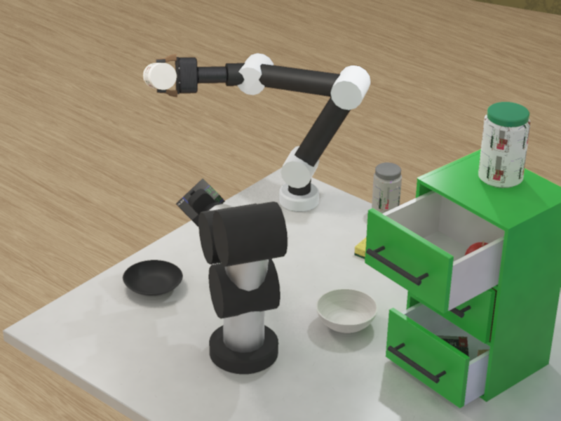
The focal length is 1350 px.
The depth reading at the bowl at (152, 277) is 2.97 m.
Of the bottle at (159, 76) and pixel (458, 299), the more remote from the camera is the bottle at (159, 76).
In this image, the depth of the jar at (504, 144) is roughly 2.49 m.
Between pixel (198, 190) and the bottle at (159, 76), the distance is 0.38 m.
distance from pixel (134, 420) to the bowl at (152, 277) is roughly 0.44 m
